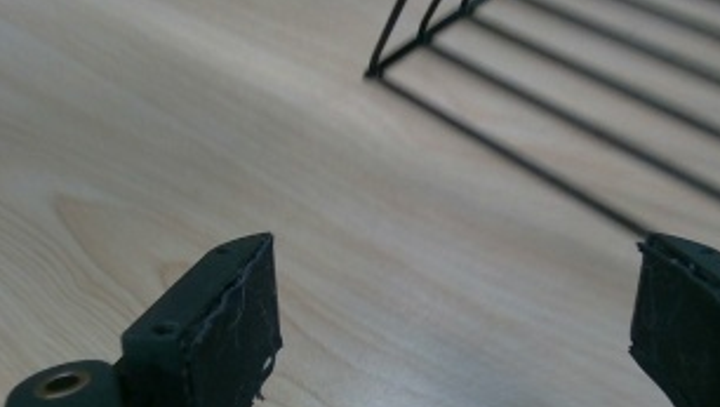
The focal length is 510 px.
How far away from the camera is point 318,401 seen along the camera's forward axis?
14.2 cm

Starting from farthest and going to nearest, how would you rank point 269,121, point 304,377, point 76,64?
point 76,64 → point 269,121 → point 304,377

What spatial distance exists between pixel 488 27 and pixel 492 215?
0.11 metres

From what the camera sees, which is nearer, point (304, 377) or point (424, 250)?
point (304, 377)

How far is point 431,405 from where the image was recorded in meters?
0.14

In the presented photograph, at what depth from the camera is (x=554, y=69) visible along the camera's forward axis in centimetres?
21.9

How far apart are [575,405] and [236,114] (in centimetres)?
16.8

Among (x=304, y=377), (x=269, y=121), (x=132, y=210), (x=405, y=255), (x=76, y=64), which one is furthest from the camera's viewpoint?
(x=76, y=64)

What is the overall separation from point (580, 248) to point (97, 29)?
249 mm

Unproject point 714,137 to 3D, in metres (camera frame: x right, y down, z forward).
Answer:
(0.138, -0.026, 0.186)

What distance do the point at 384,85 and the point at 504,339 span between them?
0.12m

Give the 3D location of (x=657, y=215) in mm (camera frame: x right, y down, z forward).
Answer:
(104, 4, 168)

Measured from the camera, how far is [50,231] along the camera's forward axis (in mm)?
191

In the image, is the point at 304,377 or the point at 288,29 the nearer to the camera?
the point at 304,377

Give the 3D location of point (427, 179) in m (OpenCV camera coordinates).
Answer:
(0.025, -0.009, 0.188)

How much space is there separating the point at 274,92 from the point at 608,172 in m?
0.14

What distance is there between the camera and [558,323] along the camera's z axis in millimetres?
148

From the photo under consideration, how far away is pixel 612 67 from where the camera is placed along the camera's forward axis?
8.58 inches

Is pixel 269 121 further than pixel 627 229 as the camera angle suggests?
Yes

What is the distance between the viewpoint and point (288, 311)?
161 millimetres

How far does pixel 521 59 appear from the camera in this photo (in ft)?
0.74

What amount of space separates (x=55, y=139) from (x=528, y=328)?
19.8 cm

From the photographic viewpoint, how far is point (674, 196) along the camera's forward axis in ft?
0.56
